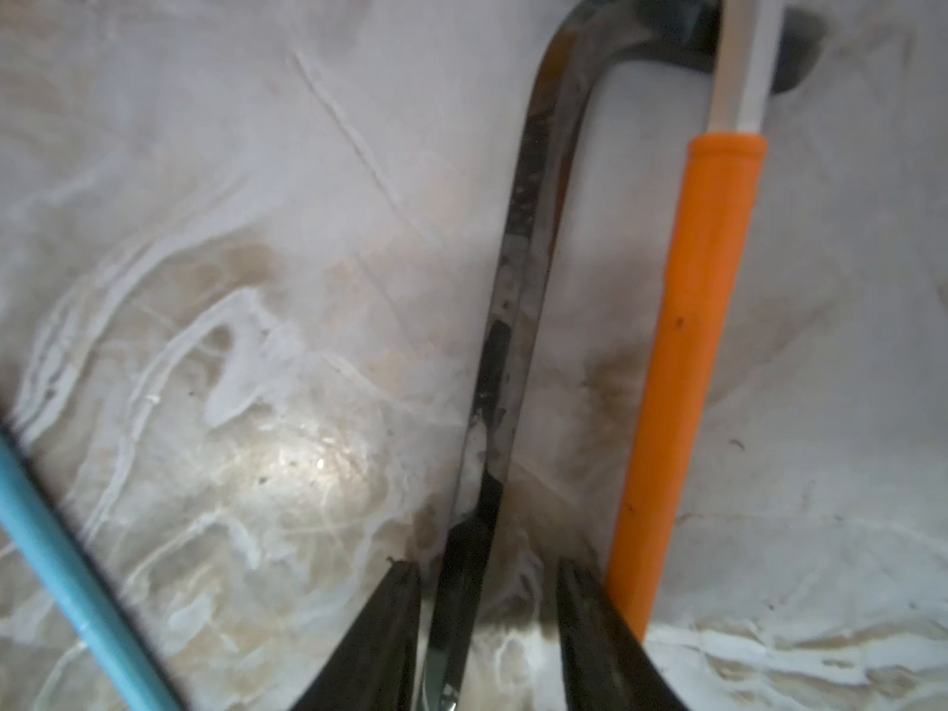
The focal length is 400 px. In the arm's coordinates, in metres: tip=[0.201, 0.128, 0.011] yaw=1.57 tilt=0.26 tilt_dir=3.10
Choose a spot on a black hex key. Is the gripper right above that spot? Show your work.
Black hex key: at (521, 246)
Where the gripper would land: (493, 573)
Offset right in the image ≈ 0.006 m
Offset up in the image ≈ 0.073 m
Image right, in the arm's axes = (cos(yaw), sin(yaw)) = (cos(1.57), sin(1.57)) = (0.001, 1.000)
Image up, in the arm's axes = (-sin(yaw), cos(yaw)) = (-1.000, 0.001)
Move = offset right × image right + offset up × image up = 0.006 × (0.001, 1.000) + 0.073 × (-1.000, 0.001) = (-0.073, 0.006) m
Goal = tip + move = (0.201, 0.128) + (-0.073, 0.006) = (0.128, 0.134) m
Distance to move = √((-0.073)² + 0.006²) = 0.073 m
Lined up (within 0.02 m)? 0.073 ≥ 0.02, so no
